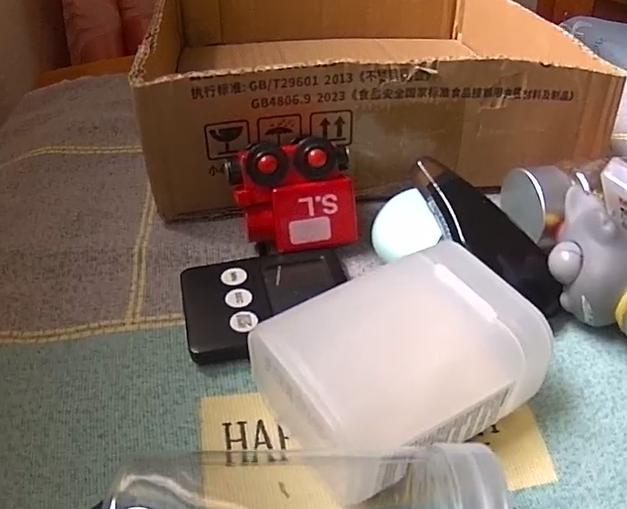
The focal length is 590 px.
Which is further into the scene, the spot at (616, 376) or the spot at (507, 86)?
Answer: the spot at (507, 86)
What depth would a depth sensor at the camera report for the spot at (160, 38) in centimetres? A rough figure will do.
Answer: 33 centimetres
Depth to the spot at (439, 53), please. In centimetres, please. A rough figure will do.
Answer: 46 centimetres
